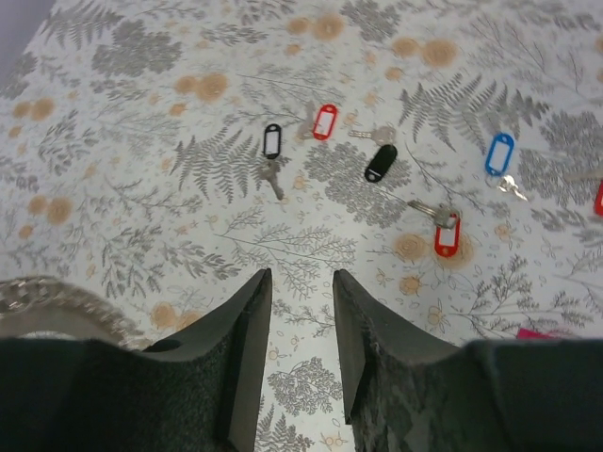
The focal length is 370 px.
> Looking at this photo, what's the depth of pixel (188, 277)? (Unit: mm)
424
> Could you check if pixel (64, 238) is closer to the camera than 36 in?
yes
